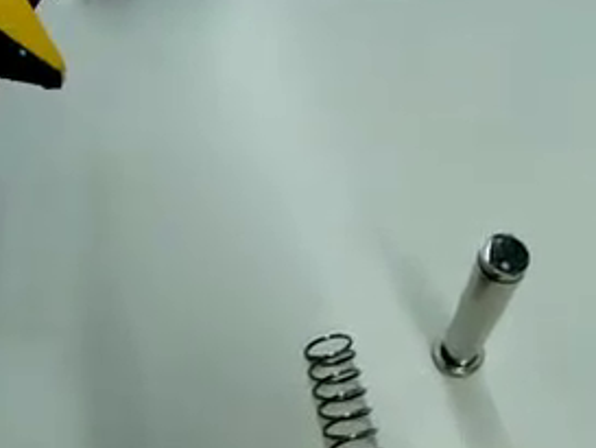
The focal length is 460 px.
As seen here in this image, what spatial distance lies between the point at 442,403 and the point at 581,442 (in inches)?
1.90

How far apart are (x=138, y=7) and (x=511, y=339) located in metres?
0.360

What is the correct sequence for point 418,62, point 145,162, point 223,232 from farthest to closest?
point 418,62
point 145,162
point 223,232

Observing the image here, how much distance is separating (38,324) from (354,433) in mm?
128

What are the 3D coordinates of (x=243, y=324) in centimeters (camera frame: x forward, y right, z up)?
(15.2, -1.9, -3.3)

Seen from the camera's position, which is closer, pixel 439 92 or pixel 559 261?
pixel 559 261

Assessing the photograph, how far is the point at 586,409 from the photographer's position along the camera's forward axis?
11.7 cm

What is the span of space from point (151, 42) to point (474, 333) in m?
0.276

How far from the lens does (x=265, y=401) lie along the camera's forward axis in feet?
0.442

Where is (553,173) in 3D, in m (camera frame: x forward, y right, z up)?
(0.180, 0.111, 0.024)

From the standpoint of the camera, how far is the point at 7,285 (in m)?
0.175

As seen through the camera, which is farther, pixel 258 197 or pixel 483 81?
pixel 483 81

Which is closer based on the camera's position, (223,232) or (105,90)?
(223,232)

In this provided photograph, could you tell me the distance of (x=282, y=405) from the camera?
0.133 metres

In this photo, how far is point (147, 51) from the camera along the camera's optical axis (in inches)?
11.08

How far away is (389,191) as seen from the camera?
7.15 inches

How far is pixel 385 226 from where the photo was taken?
0.171 metres

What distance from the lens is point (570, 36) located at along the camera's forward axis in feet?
0.851

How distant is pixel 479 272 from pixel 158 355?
0.355 feet

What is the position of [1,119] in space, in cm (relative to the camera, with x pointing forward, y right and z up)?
(26.2, -20.4, 7.4)

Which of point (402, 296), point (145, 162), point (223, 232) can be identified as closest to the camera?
point (402, 296)

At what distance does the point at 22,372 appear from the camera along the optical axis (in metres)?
0.148
